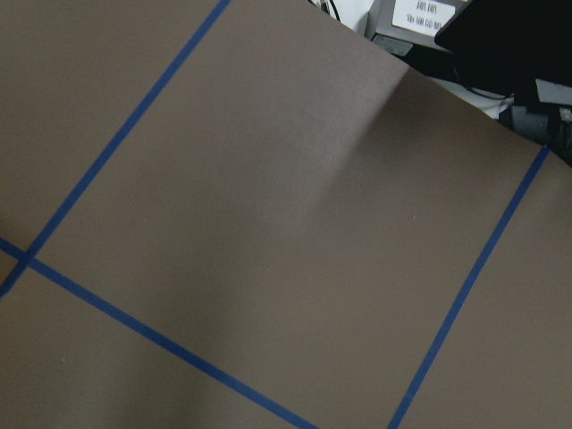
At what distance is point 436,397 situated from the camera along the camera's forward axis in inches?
16.88

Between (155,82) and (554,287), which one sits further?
(554,287)

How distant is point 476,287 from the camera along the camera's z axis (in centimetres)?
44.2

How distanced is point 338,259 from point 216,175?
0.497ft

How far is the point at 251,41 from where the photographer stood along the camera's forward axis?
0.43 m

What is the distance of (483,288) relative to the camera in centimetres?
44.2

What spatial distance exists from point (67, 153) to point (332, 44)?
295 mm

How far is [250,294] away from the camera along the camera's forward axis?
0.41 meters

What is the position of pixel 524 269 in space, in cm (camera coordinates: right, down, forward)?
(26.0, 6.2, 45.0)

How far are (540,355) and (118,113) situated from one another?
1.678 ft

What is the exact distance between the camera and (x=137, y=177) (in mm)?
409

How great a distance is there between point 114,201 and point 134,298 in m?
0.10

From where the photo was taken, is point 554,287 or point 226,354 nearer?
point 226,354

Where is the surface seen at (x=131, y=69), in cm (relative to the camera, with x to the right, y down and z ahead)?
(-15.6, -14.5, 41.6)

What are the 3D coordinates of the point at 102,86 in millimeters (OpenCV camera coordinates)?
(-184, -127, 412)

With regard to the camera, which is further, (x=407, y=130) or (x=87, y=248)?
(x=407, y=130)

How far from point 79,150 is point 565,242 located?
52.5 centimetres

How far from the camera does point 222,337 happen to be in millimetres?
407

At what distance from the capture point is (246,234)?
417 mm

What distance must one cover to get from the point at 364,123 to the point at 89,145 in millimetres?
281

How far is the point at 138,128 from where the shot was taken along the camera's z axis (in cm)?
41.3
